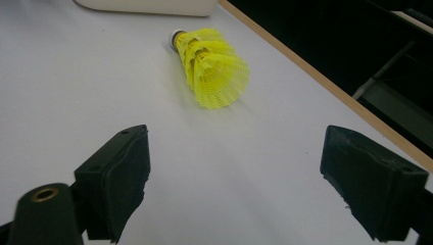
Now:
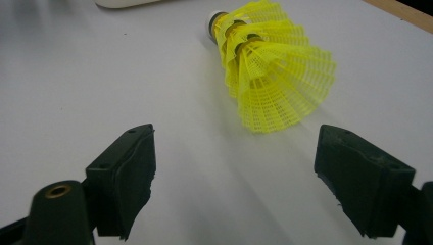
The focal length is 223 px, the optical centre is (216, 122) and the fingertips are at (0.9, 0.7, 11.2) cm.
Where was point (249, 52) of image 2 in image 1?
[201, 57]
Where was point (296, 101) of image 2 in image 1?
[227, 92]
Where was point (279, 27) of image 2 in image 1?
[220, 46]
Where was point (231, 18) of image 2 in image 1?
[190, 36]
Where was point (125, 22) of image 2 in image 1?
[102, 22]
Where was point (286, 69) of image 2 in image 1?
[222, 72]
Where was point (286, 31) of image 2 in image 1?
[224, 49]
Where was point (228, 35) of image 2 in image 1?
[189, 44]
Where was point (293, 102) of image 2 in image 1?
[225, 93]
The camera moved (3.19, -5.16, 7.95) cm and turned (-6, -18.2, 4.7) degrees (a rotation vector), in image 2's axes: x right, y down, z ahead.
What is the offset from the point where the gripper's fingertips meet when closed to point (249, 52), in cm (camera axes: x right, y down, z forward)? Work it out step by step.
In image 1: (201, 57)
Lens distortion: small, but the point shifts too little to triangulate reliably
Depth by eye ≈ 14.6 cm
Right of the camera = (x − centre x) × depth ÷ focal length = (249 − 216) × 14.6 ÷ 223 = 2.2 cm
Down from the camera = (y − centre y) × depth ÷ focal length = (52 − 122) × 14.6 ÷ 223 = -4.6 cm
Offset = (right, down, depth) − fingertips = (2.2, -4.6, 14.6) − (0.9, 0.7, 11.2) = (1.3, -5.3, 3.4) cm
Between the fingers? no
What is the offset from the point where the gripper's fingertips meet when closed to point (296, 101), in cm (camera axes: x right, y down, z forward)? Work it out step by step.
In image 1: (227, 92)
Lens distortion: small
With the camera's turn undone = (227, 92) rotated by (6, 18.2, -4.7) degrees = (299, 61)
Disparity in y = 61 − 101 = -40 px
Pixels from centre = 61 − 122 = -61 px
Depth = (focal length × move down − pixels from centre × move ahead) ÷ disparity = (223 × (-5.16) − (-61) × 7.95) ÷ (-40) = (-1150.68 − (-484.95)) ÷ (-40) = -665.73 ÷ (-40) = 16.6 cm
Right of the camera = (x − centre x) × depth ÷ focal length = (296 − 216) × 16.6 ÷ 223 = 6.0 cm
Down from the camera = (y − centre y) × depth ÷ focal length = (101 − 122) × 16.6 ÷ 223 = -1.6 cm
Offset = (right, down, depth) − fingertips = (6.0, -1.6, 16.6) − (0.9, 0.7, 11.2) = (5.1, -2.3, 5.4) cm
Between the fingers? no
